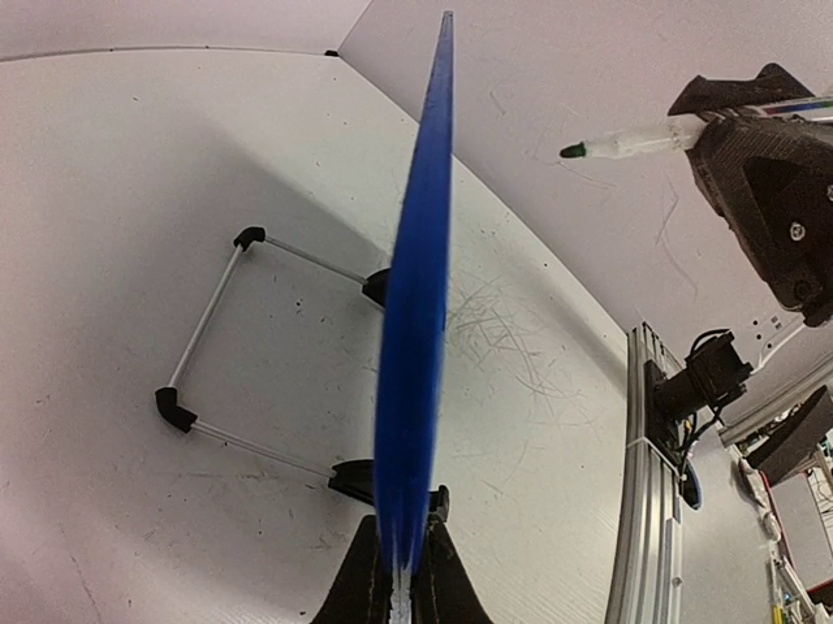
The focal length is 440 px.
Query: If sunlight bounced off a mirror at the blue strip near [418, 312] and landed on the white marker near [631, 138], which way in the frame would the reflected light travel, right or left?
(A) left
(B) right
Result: B
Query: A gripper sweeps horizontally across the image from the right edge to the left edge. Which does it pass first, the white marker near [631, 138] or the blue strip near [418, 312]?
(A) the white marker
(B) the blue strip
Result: A
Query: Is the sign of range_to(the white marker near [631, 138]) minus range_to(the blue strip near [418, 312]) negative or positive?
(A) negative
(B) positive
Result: B
